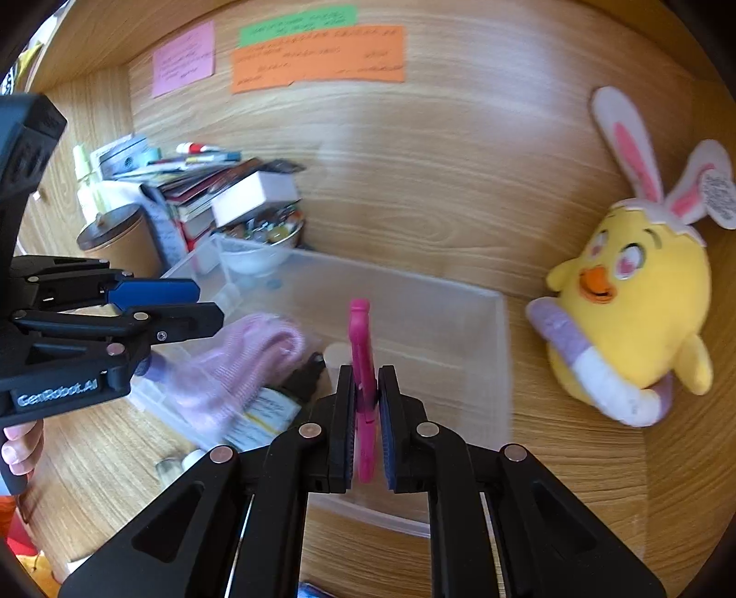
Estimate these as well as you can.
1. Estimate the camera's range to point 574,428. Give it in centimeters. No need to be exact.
~17 cm.
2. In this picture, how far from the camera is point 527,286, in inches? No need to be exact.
~11 in.
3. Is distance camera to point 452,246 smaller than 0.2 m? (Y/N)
N.
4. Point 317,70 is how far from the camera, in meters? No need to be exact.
~0.21 m.
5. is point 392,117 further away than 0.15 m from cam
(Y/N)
Y.
